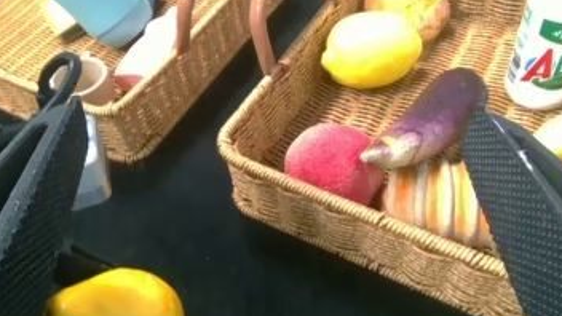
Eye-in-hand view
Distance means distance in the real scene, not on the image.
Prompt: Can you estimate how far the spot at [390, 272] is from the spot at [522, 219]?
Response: Approximately 26.5 cm

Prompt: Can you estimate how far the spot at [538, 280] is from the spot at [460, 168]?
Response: Approximately 27.6 cm

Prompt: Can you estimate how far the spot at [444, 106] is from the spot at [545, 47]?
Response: Approximately 9.0 cm

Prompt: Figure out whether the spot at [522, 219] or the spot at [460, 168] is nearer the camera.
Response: The spot at [522, 219]

